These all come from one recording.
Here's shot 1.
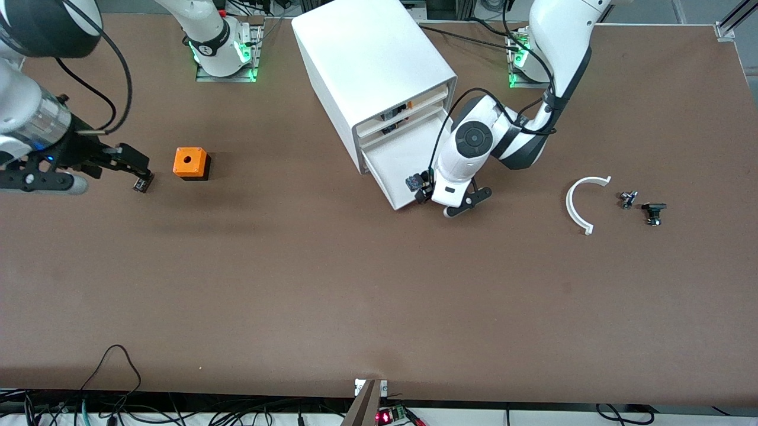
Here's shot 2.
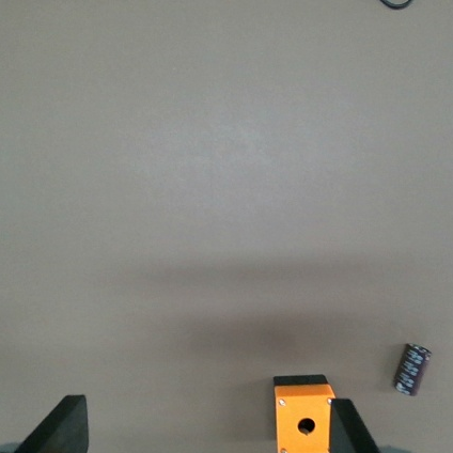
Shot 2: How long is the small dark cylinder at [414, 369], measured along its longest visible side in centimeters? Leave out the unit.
6.7

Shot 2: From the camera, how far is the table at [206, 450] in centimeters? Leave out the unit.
58.1

